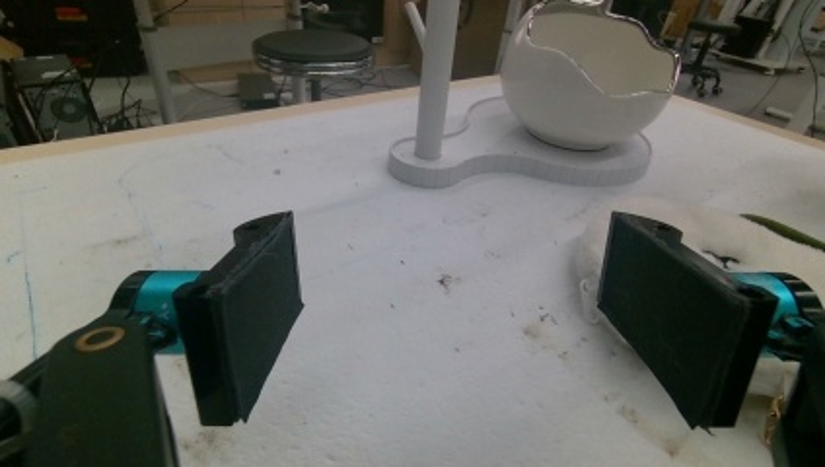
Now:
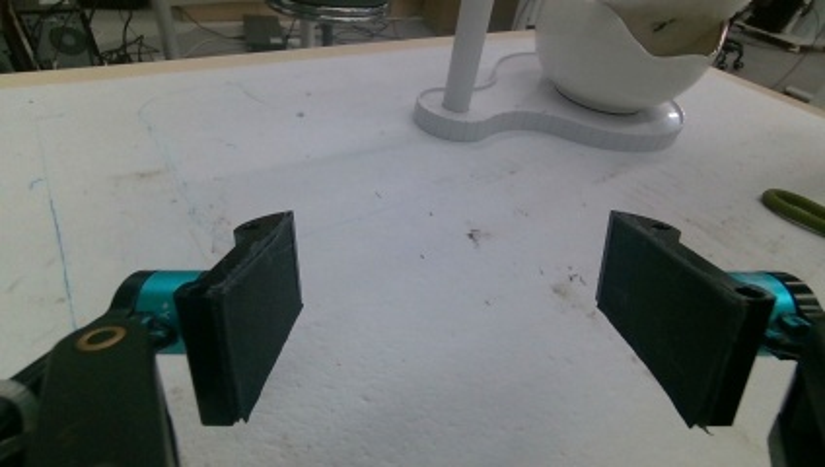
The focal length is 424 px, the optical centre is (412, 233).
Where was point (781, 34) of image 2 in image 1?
[755, 59]
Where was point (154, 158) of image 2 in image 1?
[132, 224]
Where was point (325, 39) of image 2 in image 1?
[314, 93]
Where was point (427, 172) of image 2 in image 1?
[399, 220]
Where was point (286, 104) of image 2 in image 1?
[264, 162]
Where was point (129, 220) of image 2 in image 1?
[103, 288]
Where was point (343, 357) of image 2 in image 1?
[309, 415]
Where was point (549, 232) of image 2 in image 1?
[520, 273]
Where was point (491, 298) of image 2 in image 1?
[461, 344]
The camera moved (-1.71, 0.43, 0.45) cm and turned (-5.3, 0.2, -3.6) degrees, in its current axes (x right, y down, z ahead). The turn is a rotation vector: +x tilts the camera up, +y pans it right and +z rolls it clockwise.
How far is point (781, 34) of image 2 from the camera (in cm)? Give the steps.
In image 1: (755, 59)
Lens distortion: small
Without the rotation = (755, 59) rotated by (5.3, -0.2, 3.6) degrees = (779, 35)
Shift in x = 779 − 781 = -2 px, too small to triangulate
Estimated depth ≈ 309.3 cm
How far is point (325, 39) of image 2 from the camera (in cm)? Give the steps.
In image 1: (314, 93)
Lens distortion: small
Without the rotation = (314, 93) rotated by (5.3, -0.2, 3.6) degrees = (319, 42)
Shift in x = 319 − 325 = -6 px, too small to triangulate
Estimated depth ≈ 118.0 cm
